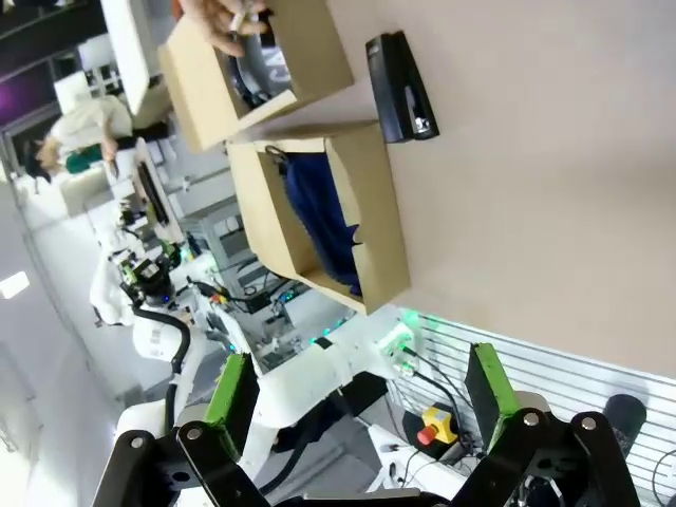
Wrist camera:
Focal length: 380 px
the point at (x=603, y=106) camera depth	0.23 metres
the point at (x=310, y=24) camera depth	0.40 metres
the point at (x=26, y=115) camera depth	4.16 metres
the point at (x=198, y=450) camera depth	0.09 metres
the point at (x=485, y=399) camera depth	0.11 metres
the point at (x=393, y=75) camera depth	0.35 metres
